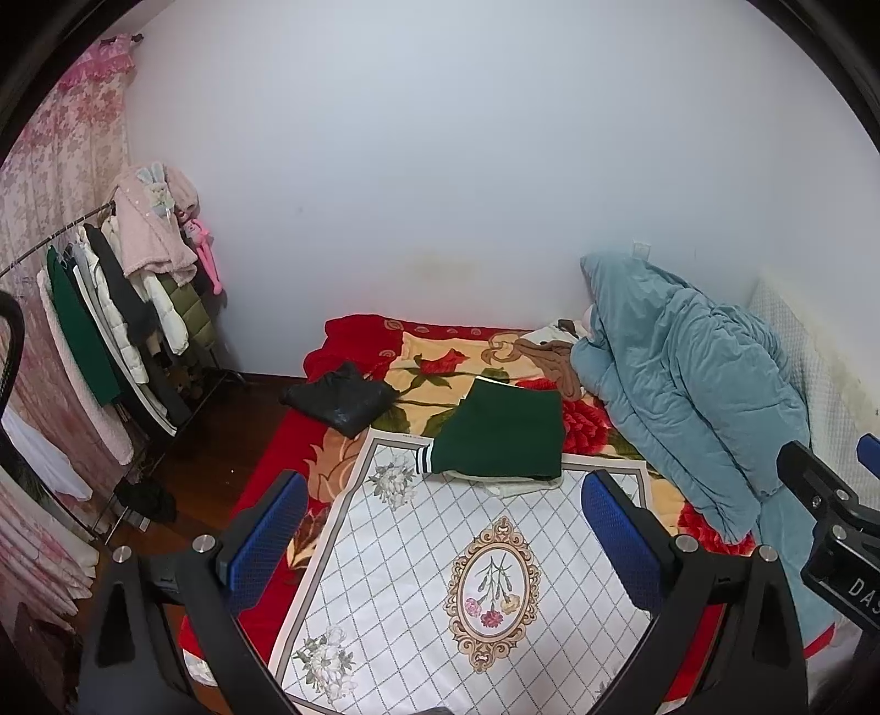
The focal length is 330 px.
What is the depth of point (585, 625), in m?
0.499
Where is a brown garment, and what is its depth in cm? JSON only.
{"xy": [553, 358], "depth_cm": 116.7}
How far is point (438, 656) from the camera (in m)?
0.476
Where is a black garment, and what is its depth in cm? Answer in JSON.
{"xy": [338, 398], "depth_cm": 98.7}
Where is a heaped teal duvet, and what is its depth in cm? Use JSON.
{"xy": [687, 385], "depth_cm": 71.1}
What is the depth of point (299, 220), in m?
1.147
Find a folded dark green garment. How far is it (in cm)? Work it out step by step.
Position in the image: (504, 432)
Endpoints: (442, 424), (564, 435)
Size in the image = √((564 - 442)² + (435 - 424)²) = 122 px
Actual size ≈ 33.0 cm
Depth = focal length · actual size / size in the image = 330 · 33.0 / 122 = 89.3 cm
